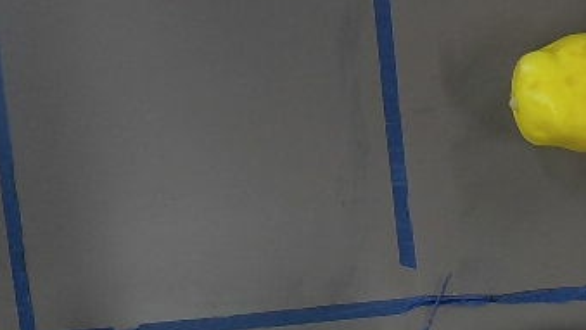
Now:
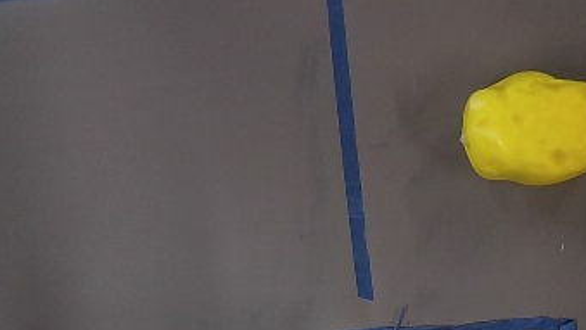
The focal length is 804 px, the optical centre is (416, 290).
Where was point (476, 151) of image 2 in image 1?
[525, 115]
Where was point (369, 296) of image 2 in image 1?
[411, 264]
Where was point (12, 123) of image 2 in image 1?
[49, 86]
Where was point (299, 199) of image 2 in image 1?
[342, 165]
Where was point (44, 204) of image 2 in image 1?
[81, 169]
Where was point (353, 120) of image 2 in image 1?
[397, 84]
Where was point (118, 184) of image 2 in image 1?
[157, 148]
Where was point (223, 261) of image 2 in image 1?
[264, 228]
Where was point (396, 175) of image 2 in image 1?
[441, 141]
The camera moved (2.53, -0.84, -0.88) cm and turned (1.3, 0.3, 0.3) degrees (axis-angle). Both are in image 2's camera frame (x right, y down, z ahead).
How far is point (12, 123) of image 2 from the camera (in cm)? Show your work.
In image 1: (49, 86)
Lens distortion: small
Without the rotation = (49, 86) rotated by (-1.3, -0.3, -0.3) degrees = (45, 107)
Shift in x = 45 - 12 = 33 px
Pixels from centre = 45 - 416 = -371 px
Depth = (focal length × move right - pixels from centre × move ahead) / shift = (804 × 2.53 - (-371) × (-0.88)) / 33 = (2034.12 - 326.48) / 33 = 1707.64 / 33 = 51.7 cm
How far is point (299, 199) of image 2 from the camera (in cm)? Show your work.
In image 1: (342, 165)
Lens distortion: small
Without the rotation = (342, 165) rotated by (-1.3, -0.3, -0.3) degrees = (337, 184)
Shift in x = 337 - 299 = 38 px
Pixels from centre = 337 - 416 = -79 px
Depth = (focal length × move right - pixels from centre × move ahead) / shift = (804 × 2.53 - (-79) × (-0.88)) / 38 = (2034.12 - 69.52) / 38 = 1964.6 / 38 = 51.7 cm
